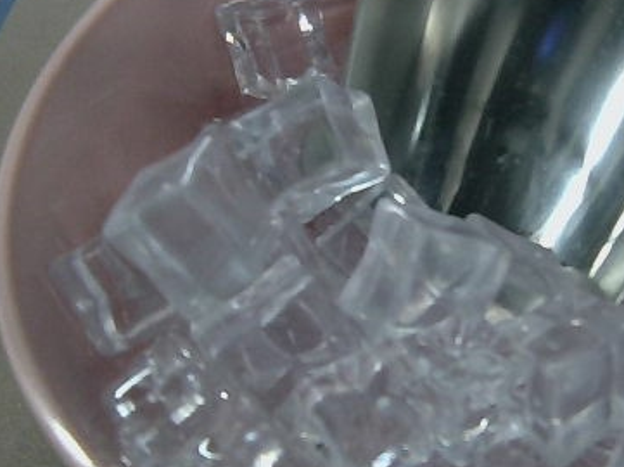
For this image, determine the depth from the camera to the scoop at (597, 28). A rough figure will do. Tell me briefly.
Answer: 14 cm, roughly.
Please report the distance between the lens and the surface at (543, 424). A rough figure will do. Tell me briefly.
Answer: Its depth is about 12 cm.
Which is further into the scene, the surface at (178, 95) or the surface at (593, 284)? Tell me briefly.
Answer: The surface at (178, 95) is the farther one.
